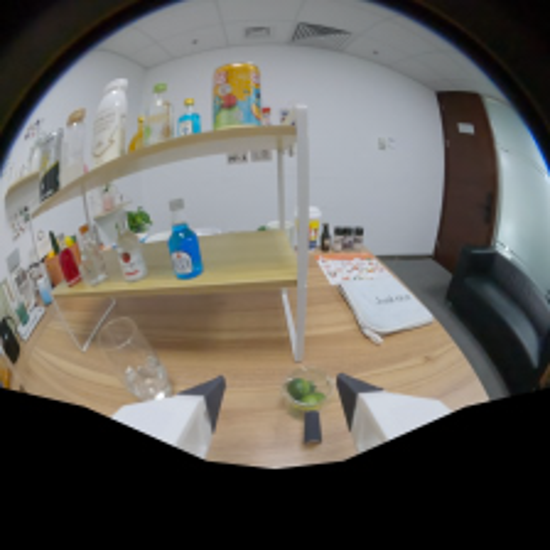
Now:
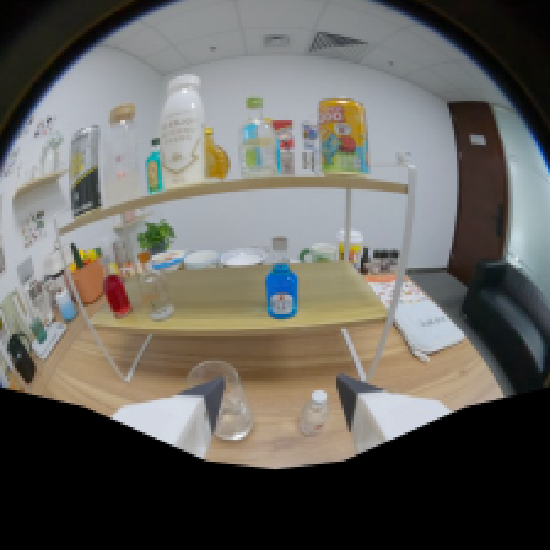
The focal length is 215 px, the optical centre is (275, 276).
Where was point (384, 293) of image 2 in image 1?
[341, 270]
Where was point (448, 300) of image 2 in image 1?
[432, 288]
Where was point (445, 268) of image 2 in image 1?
[430, 256]
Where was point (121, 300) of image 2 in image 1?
[72, 271]
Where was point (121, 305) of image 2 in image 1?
[72, 275]
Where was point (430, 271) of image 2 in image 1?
[414, 258]
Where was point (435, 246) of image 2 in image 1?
[420, 233]
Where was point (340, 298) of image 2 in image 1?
[253, 261]
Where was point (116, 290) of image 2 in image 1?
[68, 262]
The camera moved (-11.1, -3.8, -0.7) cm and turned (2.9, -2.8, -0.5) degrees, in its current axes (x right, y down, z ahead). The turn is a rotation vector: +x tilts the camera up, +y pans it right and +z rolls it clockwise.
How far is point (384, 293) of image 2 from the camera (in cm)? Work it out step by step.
Same point in image 1: (341, 270)
Lens distortion: too large to triangulate
Estimated depth ≈ 59.9 cm
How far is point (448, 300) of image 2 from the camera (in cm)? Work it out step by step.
Same point in image 1: (432, 288)
Lens distortion: too large to triangulate
Estimated depth ≈ 169.1 cm
